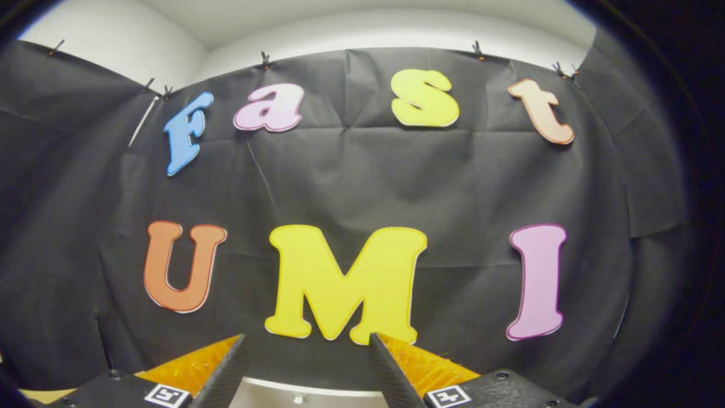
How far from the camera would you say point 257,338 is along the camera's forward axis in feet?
1.539

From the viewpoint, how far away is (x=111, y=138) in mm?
573

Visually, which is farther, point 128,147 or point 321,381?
point 128,147

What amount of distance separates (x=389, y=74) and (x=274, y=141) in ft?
1.388

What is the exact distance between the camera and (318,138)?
2.052 ft

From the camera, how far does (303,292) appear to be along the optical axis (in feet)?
1.649

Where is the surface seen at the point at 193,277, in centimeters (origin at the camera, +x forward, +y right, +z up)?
(52.0, -44.5, -21.8)

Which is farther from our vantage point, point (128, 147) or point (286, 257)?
point (128, 147)

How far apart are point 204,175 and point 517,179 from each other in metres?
0.864

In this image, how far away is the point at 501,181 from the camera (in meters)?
0.540

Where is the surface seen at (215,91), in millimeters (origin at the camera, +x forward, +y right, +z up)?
(751, -539, 523)

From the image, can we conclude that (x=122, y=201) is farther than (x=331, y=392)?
Yes

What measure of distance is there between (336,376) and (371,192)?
0.489 metres

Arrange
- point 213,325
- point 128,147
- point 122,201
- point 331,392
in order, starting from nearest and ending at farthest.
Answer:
point 331,392 < point 213,325 < point 122,201 < point 128,147

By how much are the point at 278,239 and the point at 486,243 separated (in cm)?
47.7

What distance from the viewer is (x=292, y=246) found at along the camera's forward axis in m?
0.536

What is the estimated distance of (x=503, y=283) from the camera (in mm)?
454

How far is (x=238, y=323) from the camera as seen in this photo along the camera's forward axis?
48.2 centimetres

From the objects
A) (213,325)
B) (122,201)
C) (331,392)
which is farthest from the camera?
(122,201)

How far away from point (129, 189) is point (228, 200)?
484 millimetres

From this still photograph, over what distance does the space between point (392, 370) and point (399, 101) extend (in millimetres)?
688

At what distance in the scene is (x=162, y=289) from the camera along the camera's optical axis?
49.9cm

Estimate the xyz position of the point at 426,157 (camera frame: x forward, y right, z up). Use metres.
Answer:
(0.583, 0.158, 0.127)
